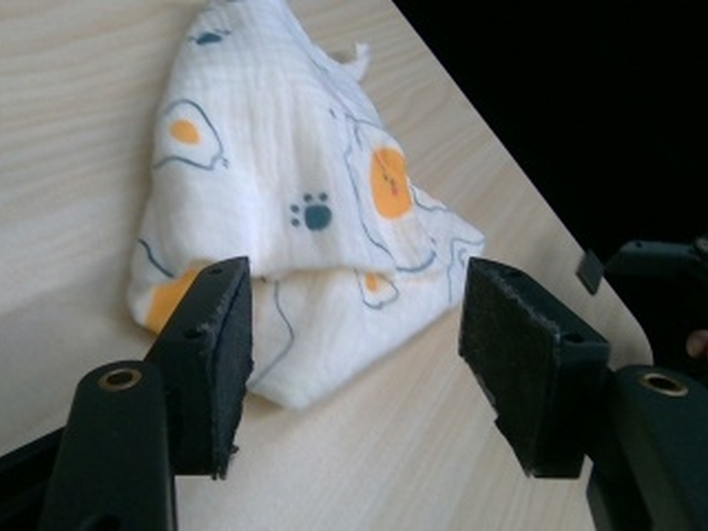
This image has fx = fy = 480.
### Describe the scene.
A white cloth printed with fried eggs and a dark paw print lies folded on a pale wood-grain table. Two black gripper jaws reach in from the bottom of the view. Beyond the table's edge, the upper right is mostly black.

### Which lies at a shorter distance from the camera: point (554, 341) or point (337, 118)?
point (554, 341)

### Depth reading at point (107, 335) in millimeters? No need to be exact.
138

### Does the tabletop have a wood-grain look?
Yes, it does.

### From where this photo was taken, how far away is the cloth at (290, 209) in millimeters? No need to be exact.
173

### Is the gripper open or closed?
It's open.

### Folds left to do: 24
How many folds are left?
24 folds

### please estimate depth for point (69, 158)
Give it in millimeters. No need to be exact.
154

